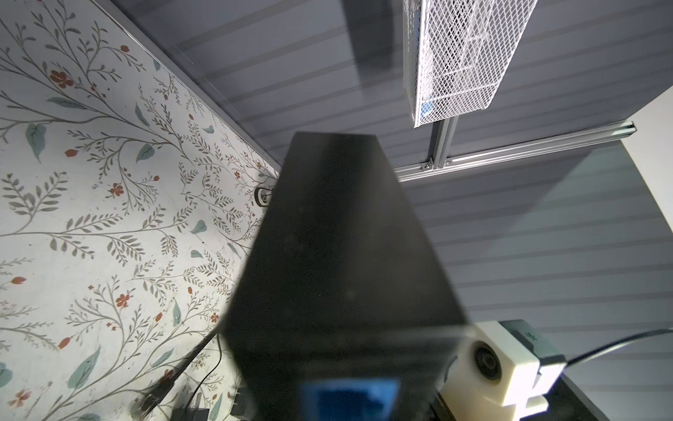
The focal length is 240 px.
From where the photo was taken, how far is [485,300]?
2.068ft

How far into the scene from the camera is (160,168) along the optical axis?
0.32 metres

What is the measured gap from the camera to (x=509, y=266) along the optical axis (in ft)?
2.09

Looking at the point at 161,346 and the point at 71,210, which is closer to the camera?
the point at 71,210

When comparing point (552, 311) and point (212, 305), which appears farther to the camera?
point (552, 311)

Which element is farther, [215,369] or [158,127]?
[215,369]

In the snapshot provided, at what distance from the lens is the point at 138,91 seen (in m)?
0.30

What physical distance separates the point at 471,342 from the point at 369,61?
0.42 metres

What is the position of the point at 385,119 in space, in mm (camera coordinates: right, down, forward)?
(115, -202, 560)

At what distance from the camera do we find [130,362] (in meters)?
0.25

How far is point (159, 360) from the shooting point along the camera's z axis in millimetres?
282

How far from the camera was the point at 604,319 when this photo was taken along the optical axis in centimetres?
55.5

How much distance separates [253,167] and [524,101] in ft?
2.07

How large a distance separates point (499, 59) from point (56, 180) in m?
0.48

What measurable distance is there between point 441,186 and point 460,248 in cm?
18.8

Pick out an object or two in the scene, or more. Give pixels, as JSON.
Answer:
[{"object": "blue ports", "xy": [349, 397]}]

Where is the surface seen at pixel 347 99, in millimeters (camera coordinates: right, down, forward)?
(22, -217, 493)

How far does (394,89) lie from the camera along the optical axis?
478 millimetres
